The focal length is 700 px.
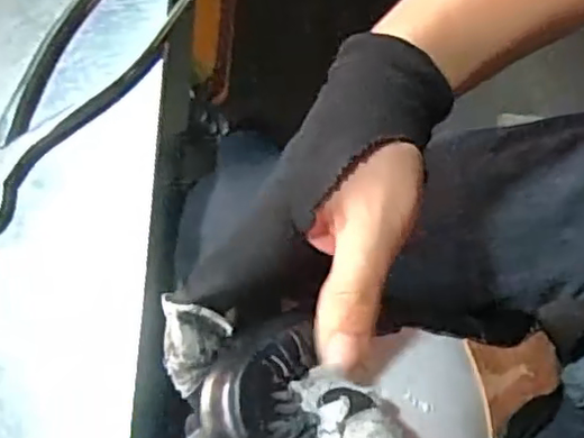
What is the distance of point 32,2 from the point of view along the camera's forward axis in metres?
0.45

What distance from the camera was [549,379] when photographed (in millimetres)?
417

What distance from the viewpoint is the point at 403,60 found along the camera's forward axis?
0.28m

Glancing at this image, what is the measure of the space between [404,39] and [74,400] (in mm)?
262

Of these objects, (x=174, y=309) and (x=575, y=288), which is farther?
(x=575, y=288)

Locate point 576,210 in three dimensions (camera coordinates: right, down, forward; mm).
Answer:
(161, -5, 378)

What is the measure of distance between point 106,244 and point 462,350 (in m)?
0.21

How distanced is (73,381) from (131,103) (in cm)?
16.0

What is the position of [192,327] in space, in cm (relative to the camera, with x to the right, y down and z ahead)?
(-3.8, 4.2, 27.8)

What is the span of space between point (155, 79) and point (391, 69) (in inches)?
7.32

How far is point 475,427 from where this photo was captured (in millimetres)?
326

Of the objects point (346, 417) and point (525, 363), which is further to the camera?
point (525, 363)

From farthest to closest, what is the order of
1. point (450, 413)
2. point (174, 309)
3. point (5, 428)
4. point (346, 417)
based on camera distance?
point (5, 428), point (450, 413), point (174, 309), point (346, 417)

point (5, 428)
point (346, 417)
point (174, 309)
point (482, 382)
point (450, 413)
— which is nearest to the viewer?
point (346, 417)

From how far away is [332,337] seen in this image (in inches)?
10.38

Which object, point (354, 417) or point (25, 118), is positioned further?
point (25, 118)

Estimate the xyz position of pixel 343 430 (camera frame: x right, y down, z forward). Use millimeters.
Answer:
(19, 77, 249)

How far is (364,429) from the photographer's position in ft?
0.82

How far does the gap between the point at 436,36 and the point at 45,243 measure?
246mm

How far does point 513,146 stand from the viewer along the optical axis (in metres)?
0.40

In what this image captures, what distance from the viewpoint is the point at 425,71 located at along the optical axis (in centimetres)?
28.4

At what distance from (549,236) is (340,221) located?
16.9 cm

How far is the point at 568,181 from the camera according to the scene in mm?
383
